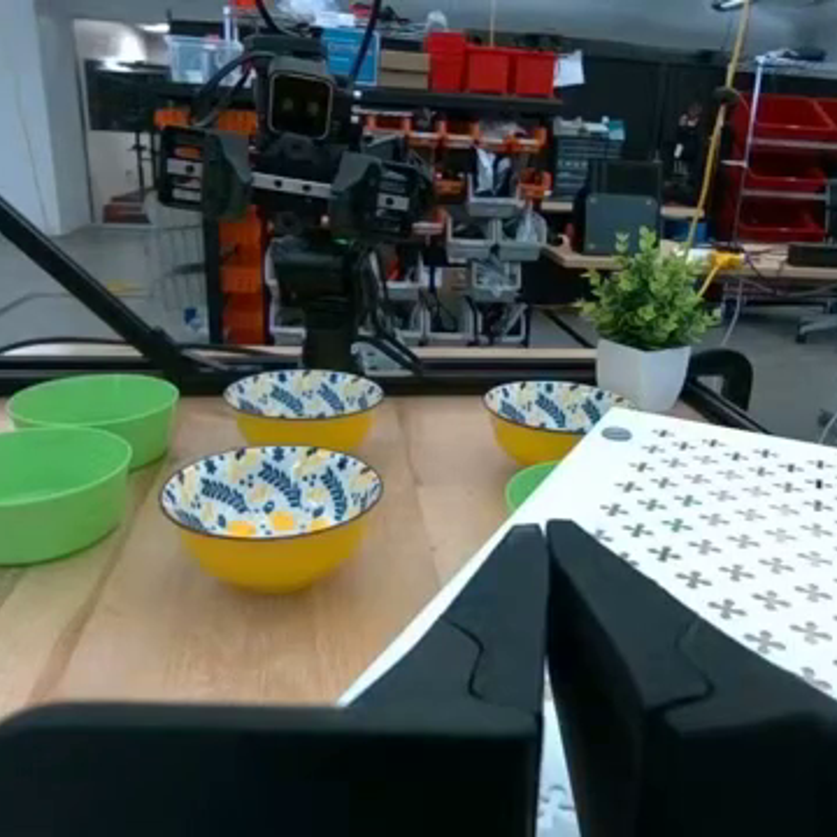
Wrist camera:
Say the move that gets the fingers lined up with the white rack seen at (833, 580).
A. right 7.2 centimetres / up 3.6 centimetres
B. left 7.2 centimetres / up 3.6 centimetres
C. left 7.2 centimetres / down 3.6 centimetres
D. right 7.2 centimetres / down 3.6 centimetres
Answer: D
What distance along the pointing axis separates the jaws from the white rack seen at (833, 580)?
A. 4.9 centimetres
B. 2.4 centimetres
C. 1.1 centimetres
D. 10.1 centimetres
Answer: A
